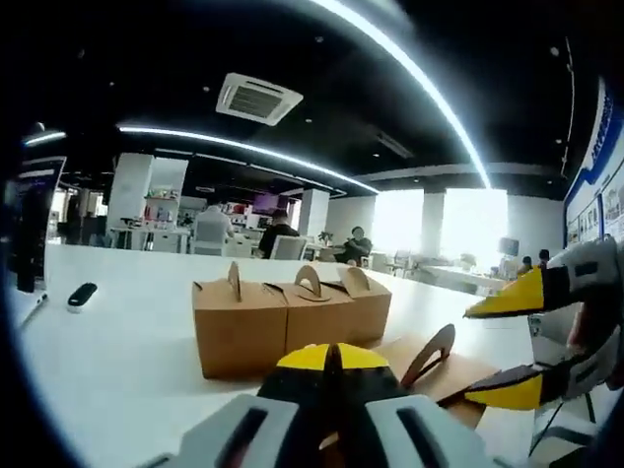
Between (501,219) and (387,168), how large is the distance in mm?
2743

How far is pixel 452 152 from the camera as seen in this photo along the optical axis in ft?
9.42

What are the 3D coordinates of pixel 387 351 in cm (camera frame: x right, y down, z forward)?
(10.8, 16.8, 25.1)

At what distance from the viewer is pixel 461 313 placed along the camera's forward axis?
1.497ft

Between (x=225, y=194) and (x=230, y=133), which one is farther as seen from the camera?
(x=225, y=194)

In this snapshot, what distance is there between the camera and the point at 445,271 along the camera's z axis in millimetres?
2138

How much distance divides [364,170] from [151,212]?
449.3cm

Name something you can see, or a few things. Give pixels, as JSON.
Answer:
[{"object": "worktop", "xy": [115, 342]}]

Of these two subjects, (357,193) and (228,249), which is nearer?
(228,249)

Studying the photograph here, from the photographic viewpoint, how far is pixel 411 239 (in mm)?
4394

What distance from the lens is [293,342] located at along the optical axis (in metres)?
0.21

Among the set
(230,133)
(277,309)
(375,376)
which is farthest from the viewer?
(230,133)

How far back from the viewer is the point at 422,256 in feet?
13.39

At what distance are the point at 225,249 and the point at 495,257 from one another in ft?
15.87

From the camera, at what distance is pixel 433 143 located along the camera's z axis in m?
2.81

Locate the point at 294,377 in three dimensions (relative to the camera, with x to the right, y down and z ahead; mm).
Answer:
(-8, 57, 69)

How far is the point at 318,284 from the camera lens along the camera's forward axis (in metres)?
0.25

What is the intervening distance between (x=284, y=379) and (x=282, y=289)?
0.19 m
